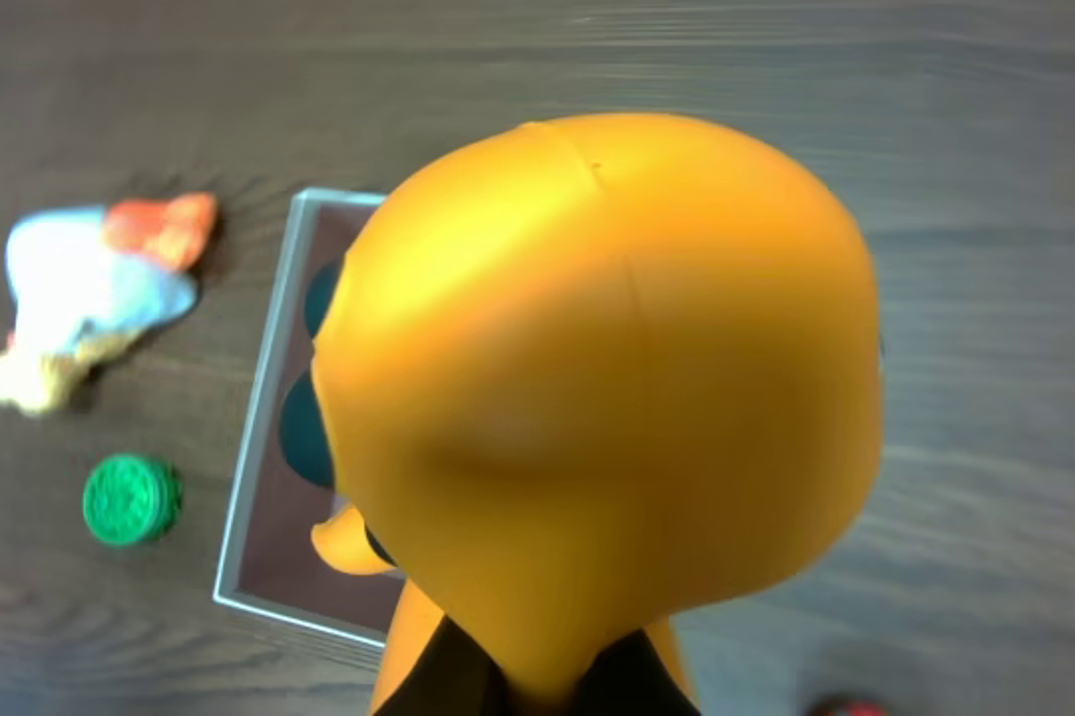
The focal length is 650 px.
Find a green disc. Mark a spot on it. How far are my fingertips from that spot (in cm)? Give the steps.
Where the fingertips would meet: pixel (534, 592), depth ≈ 9.5 cm
Green disc: pixel (132, 486), depth ≈ 37.4 cm
Ahead = object depth - fingertip depth = 37.4 - 9.5 = 27.9 cm
Right of the fingertips ≈ -23.5 cm
Down from the fingertips ≈ 4.2 cm
Distance = √(ahead² + right² + down²) = √(27.9² + (-23.5)² + 4.2²) = 36.7 cm
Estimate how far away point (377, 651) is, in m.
0.358
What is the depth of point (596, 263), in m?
0.070
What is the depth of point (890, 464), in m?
0.322
